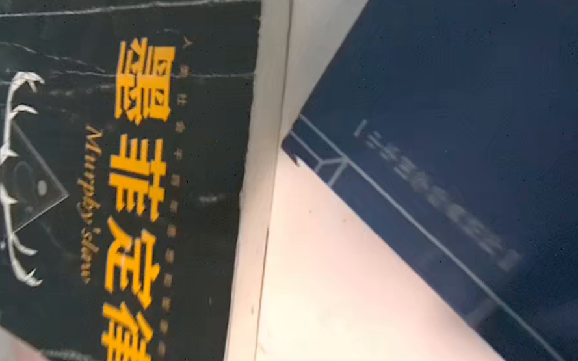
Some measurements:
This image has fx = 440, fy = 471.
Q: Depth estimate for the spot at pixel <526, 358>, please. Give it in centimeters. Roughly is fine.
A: 10
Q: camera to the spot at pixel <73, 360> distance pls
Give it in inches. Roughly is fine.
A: 7
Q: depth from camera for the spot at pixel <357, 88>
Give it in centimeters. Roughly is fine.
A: 11
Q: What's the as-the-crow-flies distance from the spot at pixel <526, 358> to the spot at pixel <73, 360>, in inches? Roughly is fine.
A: 6
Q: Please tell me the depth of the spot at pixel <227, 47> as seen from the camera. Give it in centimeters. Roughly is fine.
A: 13
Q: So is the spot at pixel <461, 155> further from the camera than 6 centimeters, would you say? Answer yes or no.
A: Yes.
